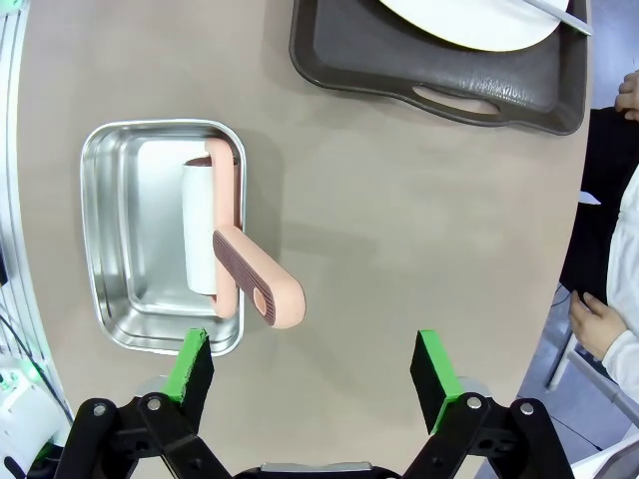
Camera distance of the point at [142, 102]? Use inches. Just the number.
10.4

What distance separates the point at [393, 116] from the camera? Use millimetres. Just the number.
289

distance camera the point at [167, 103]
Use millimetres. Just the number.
267

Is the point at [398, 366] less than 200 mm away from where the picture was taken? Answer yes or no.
no

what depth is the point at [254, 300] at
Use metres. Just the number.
0.175

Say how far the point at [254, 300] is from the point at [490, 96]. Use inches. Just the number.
10.8

